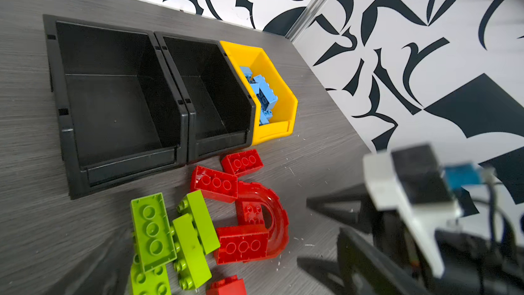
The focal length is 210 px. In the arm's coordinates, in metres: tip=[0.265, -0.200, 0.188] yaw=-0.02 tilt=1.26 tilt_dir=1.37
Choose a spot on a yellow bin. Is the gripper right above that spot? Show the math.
Yellow bin: at (248, 56)
Going straight down, the gripper lands at: (148, 290)
Error right in the image ≈ 0.105 m
Error up in the image ≈ 0.379 m
Image right, in the arm's axes = (cos(yaw), sin(yaw)) = (cos(-0.02), sin(-0.02)) = (1.000, -0.020)
Image up, in the arm's axes = (-sin(yaw), cos(yaw)) = (0.020, 1.000)
Move = error right × image right + error up × image up = 0.105 × (1.000, -0.020) + 0.379 × (0.020, 1.000) = (0.113, 0.377) m
Goal = tip + move = (0.265, -0.200) + (0.113, 0.377) = (0.378, 0.177) m
Distance to move = √(0.113² + 0.377²) = 0.394 m
Lined up (within 0.02 m)? 0.394 ≥ 0.02, so no
